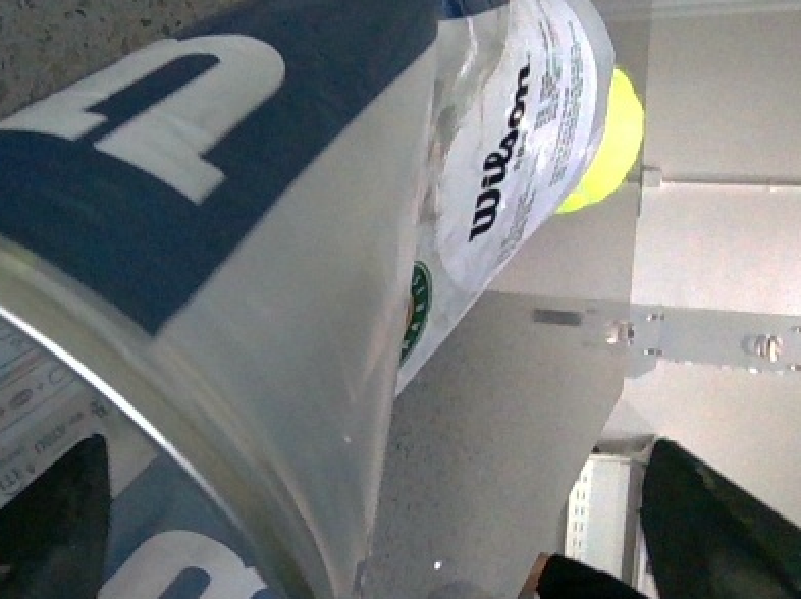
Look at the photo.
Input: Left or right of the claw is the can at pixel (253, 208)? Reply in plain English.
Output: With the gripper as reference, the can at pixel (253, 208) sits to the left.
